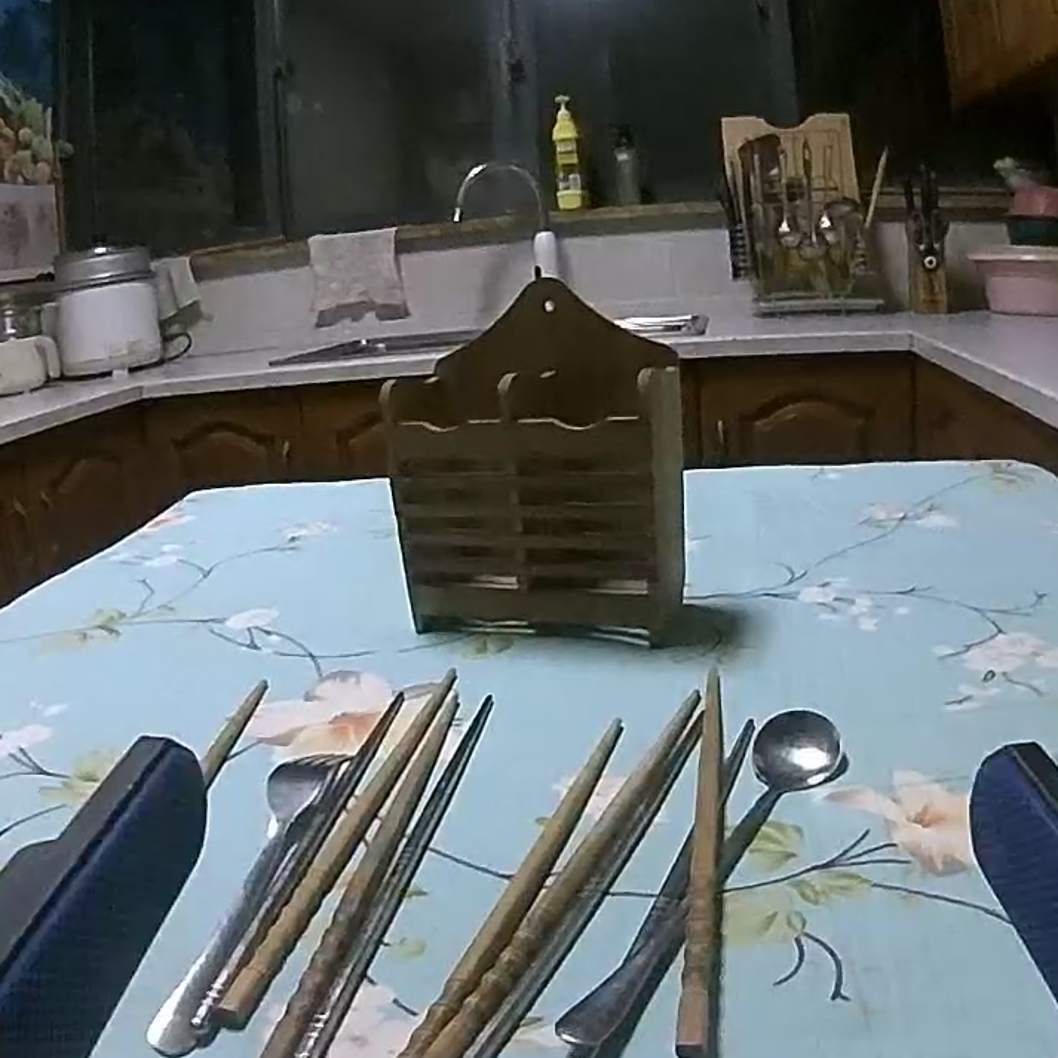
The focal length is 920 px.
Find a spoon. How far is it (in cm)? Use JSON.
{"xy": [297, 785], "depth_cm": 33.9}
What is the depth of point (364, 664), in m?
0.46
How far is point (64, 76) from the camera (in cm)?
218.8
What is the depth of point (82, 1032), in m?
0.07
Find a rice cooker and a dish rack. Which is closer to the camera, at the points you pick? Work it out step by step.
Rice cooker: at (107, 310), depth ≈ 186.7 cm
Dish rack: at (536, 450), depth ≈ 45.4 cm
Depths: 45.4 < 186.7
Answer: dish rack
